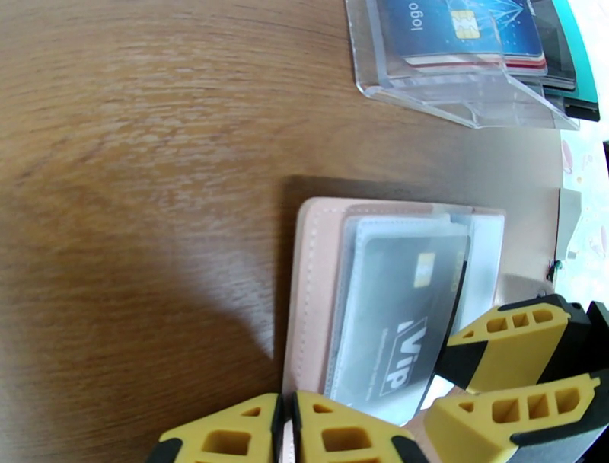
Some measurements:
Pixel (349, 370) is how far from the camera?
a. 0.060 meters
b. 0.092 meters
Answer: b.
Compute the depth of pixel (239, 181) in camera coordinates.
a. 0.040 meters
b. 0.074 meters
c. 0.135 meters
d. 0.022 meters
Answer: b.
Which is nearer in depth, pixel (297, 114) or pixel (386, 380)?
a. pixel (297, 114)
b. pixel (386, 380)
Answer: a.
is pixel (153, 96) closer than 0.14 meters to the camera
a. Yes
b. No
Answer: a.
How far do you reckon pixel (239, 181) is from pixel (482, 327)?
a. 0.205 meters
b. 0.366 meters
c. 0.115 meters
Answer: c.
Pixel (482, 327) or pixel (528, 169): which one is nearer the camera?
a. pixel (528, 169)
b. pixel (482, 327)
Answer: b.
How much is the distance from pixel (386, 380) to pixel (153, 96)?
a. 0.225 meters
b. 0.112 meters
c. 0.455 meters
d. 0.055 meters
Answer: b.
